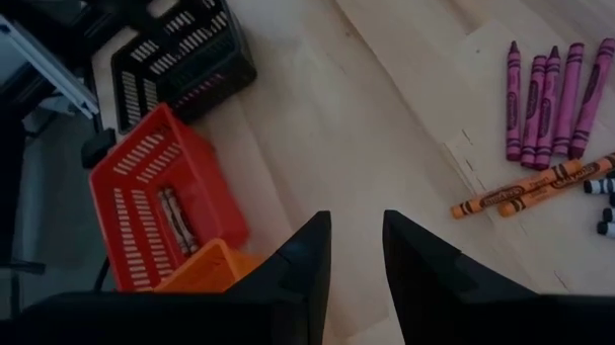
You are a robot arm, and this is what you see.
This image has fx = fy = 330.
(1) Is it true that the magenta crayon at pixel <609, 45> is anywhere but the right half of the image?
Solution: no
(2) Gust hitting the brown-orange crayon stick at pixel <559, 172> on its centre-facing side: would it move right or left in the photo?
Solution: right
